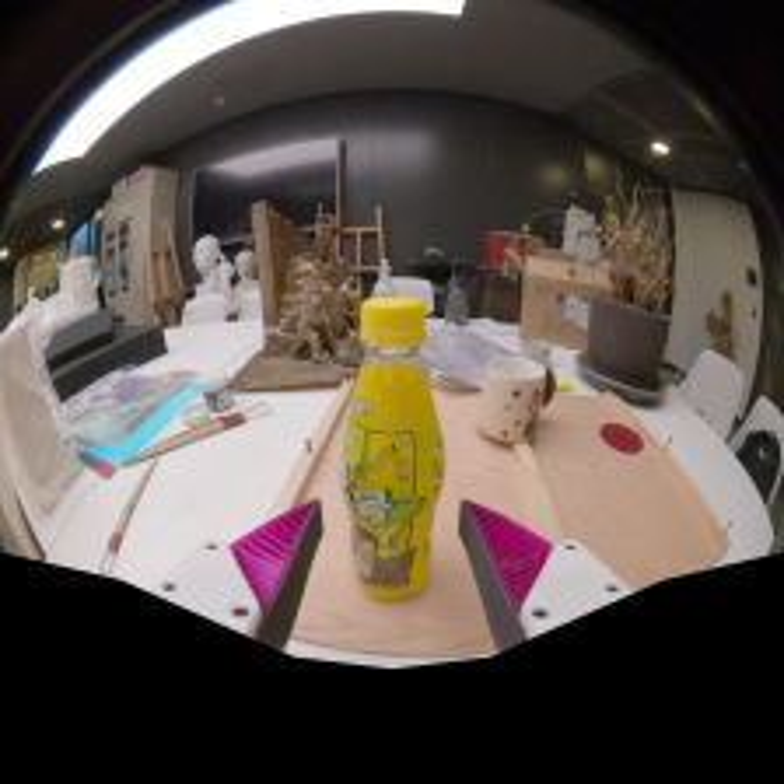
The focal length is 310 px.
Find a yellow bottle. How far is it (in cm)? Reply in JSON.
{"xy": [393, 446], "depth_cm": 14.4}
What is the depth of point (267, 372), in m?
0.571
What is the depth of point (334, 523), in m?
0.291
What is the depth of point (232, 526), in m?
0.274
